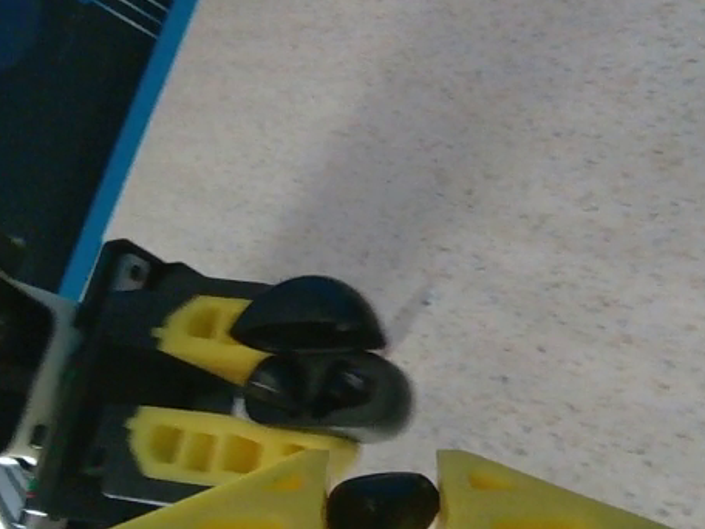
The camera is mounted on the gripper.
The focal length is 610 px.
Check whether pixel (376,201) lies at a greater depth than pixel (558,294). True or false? true
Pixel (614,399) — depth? 11.3 inches
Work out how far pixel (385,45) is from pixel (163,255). 11.6 inches
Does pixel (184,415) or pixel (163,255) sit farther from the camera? pixel (163,255)
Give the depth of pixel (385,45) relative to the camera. 18.3 inches
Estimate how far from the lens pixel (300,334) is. 6.2 inches
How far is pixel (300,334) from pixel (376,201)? 10.9 inches
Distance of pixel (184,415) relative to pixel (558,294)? 8.5 inches
